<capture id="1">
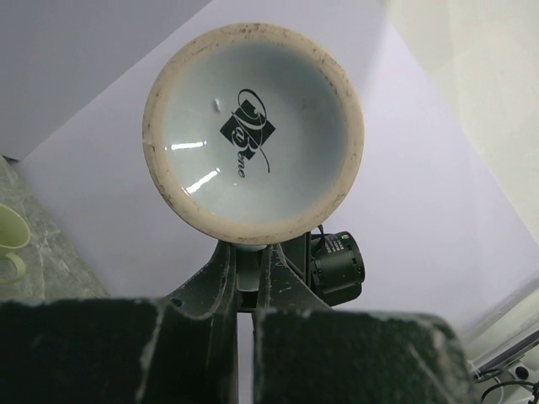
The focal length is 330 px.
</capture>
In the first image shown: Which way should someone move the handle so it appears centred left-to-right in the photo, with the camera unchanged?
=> right
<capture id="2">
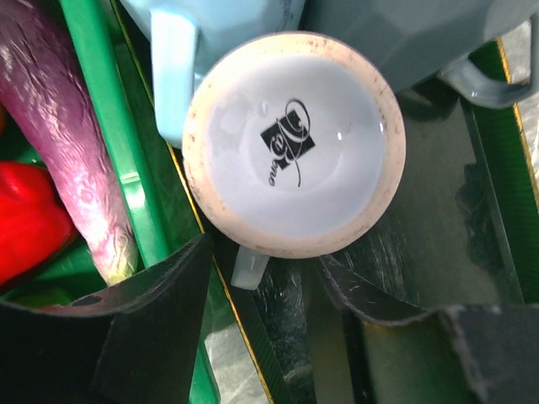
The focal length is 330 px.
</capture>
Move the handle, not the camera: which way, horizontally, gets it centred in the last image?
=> right
